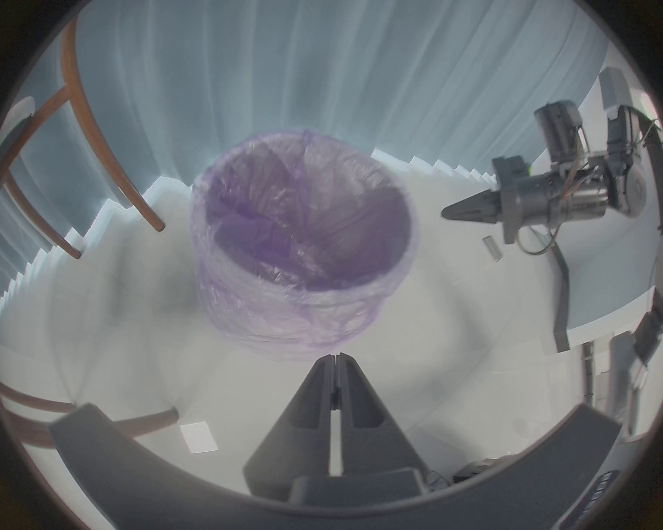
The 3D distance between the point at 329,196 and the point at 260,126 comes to 31.1 cm.
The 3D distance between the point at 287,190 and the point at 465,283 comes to 56.2 cm.
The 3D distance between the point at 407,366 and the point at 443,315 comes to 17.2 cm.
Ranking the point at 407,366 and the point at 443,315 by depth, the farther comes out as the point at 443,315.
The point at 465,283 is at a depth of 47.6 cm.
